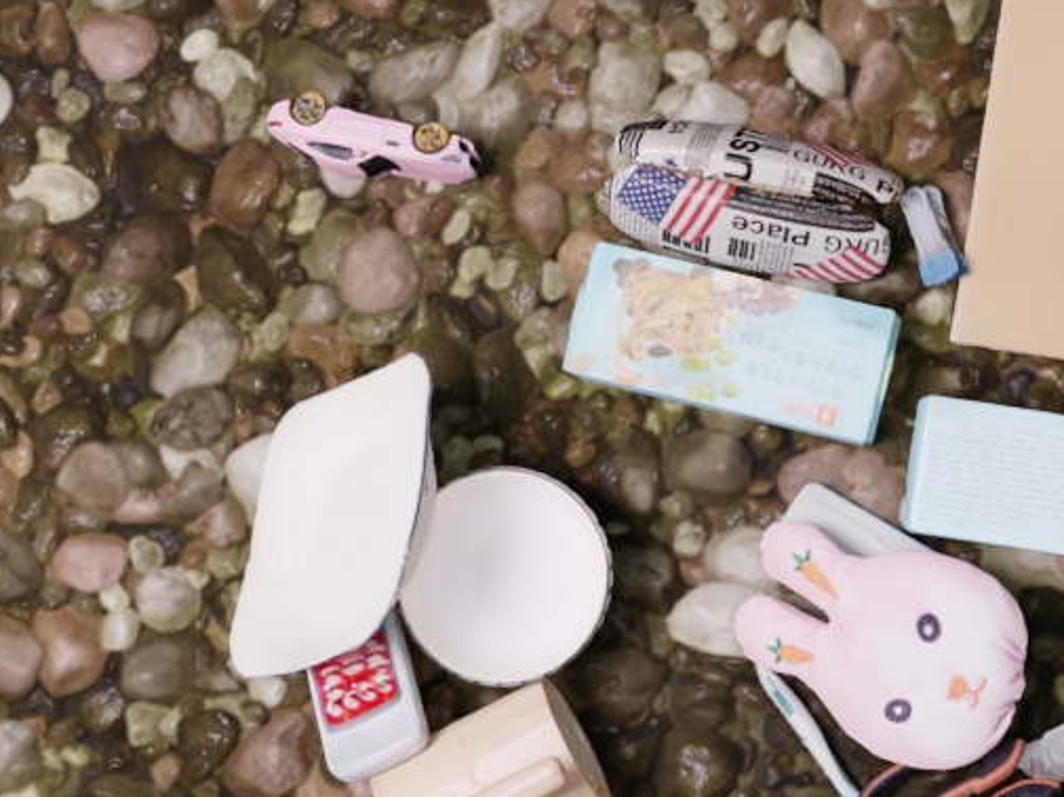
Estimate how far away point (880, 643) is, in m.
1.00
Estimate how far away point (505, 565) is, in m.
1.02
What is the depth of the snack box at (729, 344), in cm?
106.5
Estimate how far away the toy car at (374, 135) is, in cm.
108.8
